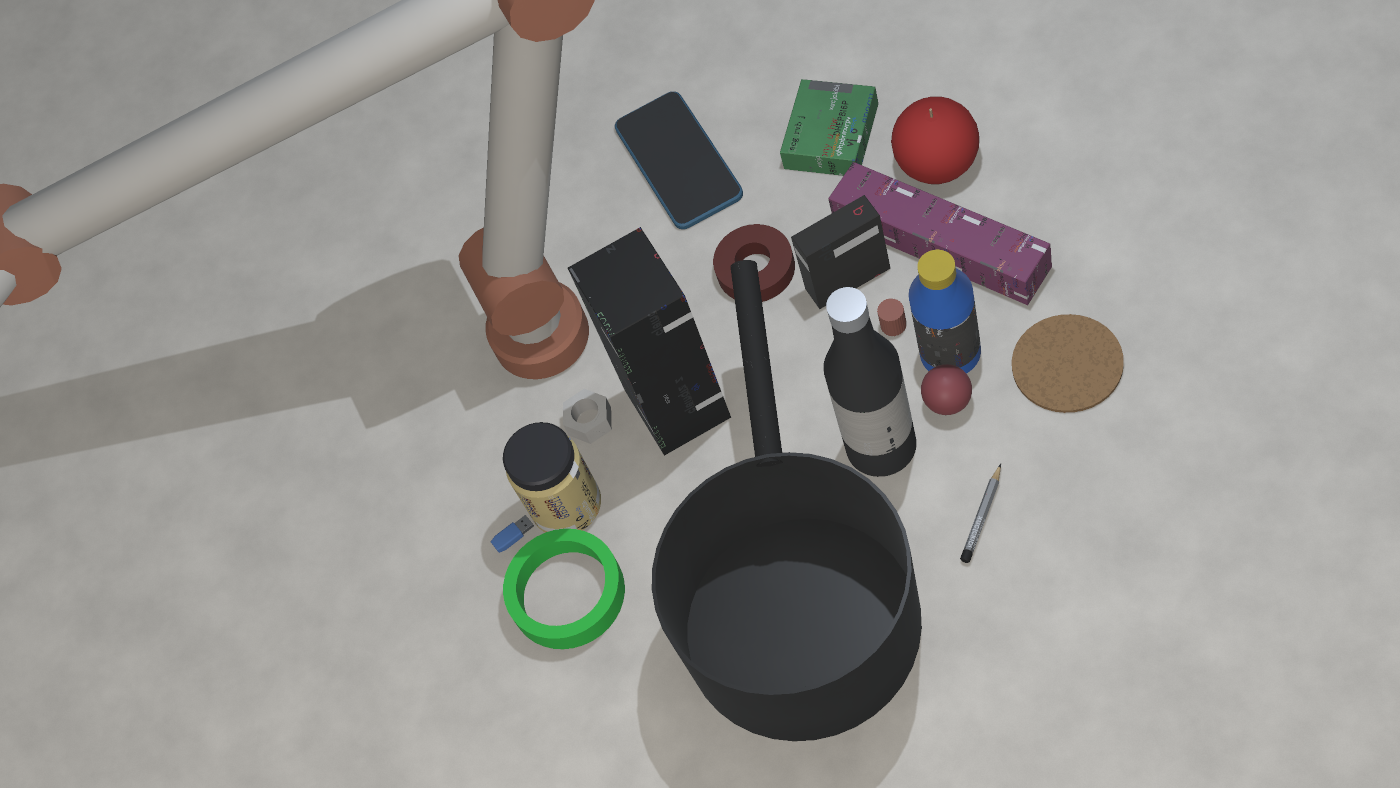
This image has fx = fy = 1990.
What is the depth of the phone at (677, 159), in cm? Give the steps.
Physical span: about 6.9 cm
Opposite edges: (647, 179), (710, 140)
Apparent span = sqrt((710 - 647)^2 + (179 - 140)^2) = 74 px
Distance = focal length * physical span / apparent span = 1990 * 6.9 / 74 = 185.6 cm
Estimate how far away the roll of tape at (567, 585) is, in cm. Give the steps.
Physical span: about 9.8 cm
Opposite edges: (514, 621), (613, 555)
Apparent span = sqrt((613 - 514)^2 + (621 - 555)^2) = 119 px
Distance = focal length * physical span / apparent span = 1990 * 9.8 / 119 = 163.9 cm
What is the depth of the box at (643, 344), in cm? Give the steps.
Physical span: about 7.3 cm
Opposite edges: (611, 360), (694, 321)
Apparent span = sqrt((694 - 611)^2 + (360 - 321)^2) = 92 px
Distance = focal length * physical span / apparent span = 1990 * 7.3 / 92 = 157.9 cm
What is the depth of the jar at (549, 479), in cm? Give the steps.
Physical span: about 6.0 cm
Opposite edges: (519, 497), (583, 461)
Apparent span = sqrt((583 - 519)^2 + (497 - 461)^2) = 73 px
Distance = focal length * physical span / apparent span = 1990 * 6.0 / 73 = 163.6 cm
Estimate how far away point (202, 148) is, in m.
1.523
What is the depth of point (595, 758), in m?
1.593
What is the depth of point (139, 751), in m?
1.673
